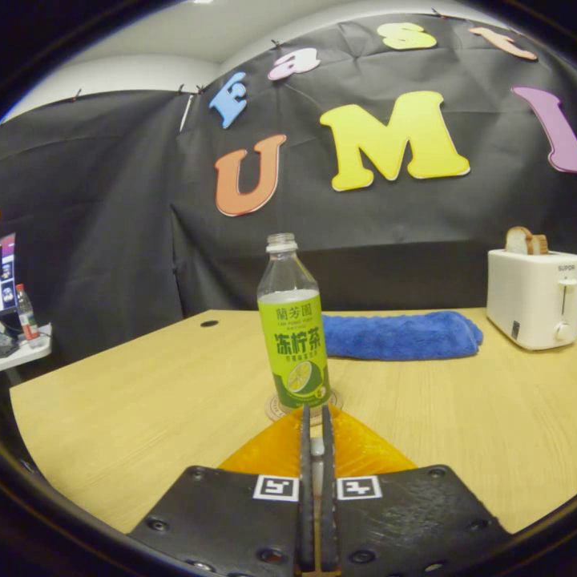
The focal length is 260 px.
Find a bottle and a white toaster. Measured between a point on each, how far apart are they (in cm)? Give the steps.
Bottle: pixel (288, 289), depth ≈ 22.8 cm
White toaster: pixel (534, 281), depth ≈ 26.3 cm
Gap across the image ≈ 32.7 cm
Depth gap = 26.3 - 22.8 = 3.5 cm
Distance = √(gap across the image² + depth gap²) = √(32.7² + 3.5²) = 32.9 cm
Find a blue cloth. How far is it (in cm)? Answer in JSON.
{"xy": [438, 335], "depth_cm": 41.0}
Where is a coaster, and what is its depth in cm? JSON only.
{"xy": [274, 409], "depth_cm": 28.2}
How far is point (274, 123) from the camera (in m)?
0.64
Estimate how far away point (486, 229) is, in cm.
44.2
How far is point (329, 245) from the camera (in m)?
0.65
